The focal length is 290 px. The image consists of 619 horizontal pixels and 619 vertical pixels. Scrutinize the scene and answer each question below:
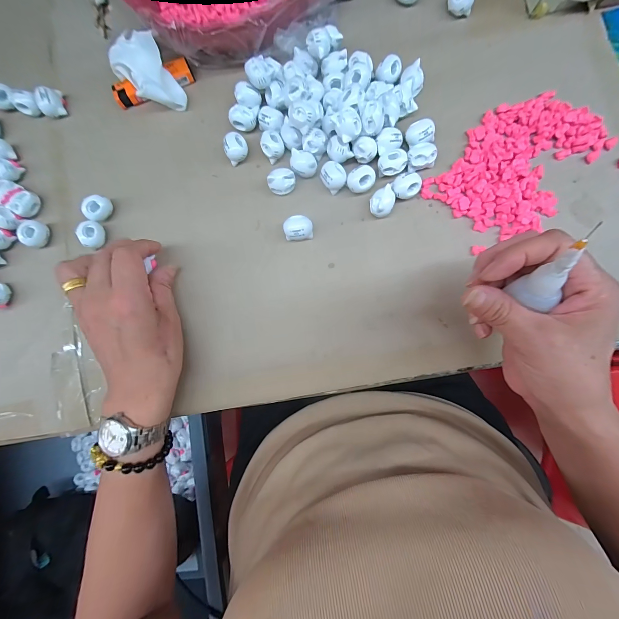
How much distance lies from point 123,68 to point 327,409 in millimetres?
413

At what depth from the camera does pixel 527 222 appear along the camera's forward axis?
25.5cm

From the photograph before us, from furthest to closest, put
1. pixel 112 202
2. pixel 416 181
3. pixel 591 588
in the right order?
pixel 112 202, pixel 416 181, pixel 591 588

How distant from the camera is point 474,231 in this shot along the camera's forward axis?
264mm

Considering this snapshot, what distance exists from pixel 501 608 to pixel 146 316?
0.29 metres

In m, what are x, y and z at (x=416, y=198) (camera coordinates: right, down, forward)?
(0.101, -0.105, 0.271)

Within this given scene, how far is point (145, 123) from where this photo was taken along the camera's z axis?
30.0 centimetres

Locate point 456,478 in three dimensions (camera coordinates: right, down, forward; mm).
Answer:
(124, 142, 242)

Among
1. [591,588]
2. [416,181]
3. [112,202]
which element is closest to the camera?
[591,588]

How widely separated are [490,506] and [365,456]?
0.338 feet

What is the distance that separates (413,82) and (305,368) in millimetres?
281

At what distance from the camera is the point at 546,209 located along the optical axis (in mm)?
261

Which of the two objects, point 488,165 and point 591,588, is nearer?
point 591,588

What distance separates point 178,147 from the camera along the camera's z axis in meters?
0.30

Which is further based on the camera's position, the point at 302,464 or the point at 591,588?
the point at 302,464

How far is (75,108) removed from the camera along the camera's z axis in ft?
1.00

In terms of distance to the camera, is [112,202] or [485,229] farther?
[112,202]

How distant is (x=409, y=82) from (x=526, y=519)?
365mm

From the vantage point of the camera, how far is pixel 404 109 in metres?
0.26

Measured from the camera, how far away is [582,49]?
27.6 cm

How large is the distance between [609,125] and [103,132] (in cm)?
49.2

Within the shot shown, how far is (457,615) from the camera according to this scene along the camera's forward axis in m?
0.16

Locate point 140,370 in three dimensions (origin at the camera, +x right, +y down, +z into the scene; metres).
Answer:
(-0.129, 0.047, 0.220)
